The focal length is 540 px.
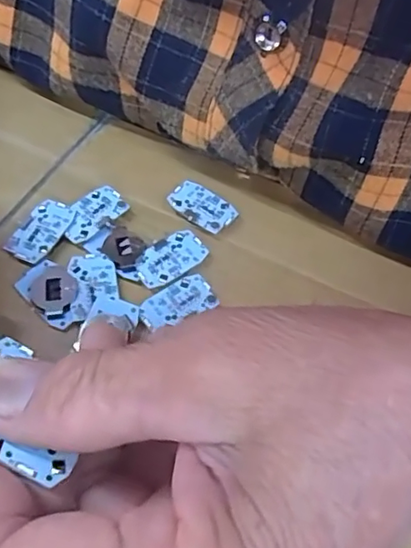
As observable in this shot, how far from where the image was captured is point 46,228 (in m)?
0.23

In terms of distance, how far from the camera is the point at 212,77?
21.8 cm

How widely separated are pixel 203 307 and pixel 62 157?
106mm

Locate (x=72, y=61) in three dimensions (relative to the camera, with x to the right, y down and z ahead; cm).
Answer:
(-5.9, -9.5, 24.3)

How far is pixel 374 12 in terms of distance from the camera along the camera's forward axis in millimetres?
182

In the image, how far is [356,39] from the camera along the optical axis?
19.0cm

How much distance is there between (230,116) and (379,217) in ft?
0.24

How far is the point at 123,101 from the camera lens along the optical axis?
25.3 cm

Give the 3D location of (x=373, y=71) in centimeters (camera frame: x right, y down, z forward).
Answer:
(5.9, -7.1, 18.2)

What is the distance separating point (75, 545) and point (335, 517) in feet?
0.16

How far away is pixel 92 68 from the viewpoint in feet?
0.79

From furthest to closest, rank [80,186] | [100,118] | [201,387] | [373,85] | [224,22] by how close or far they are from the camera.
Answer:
1. [100,118]
2. [80,186]
3. [224,22]
4. [373,85]
5. [201,387]

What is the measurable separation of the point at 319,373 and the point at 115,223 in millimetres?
143

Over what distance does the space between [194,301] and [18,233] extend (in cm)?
7.8

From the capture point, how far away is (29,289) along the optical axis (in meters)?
0.21

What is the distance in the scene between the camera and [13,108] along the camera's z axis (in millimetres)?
277

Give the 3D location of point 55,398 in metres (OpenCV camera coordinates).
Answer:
(-0.033, 0.028, 0.125)

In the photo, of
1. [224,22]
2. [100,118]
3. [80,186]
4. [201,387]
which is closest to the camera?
[201,387]

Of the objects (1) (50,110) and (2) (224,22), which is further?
(1) (50,110)

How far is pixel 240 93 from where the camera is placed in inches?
8.36

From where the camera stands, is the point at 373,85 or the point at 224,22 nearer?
the point at 373,85

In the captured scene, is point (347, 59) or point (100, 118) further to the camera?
point (100, 118)
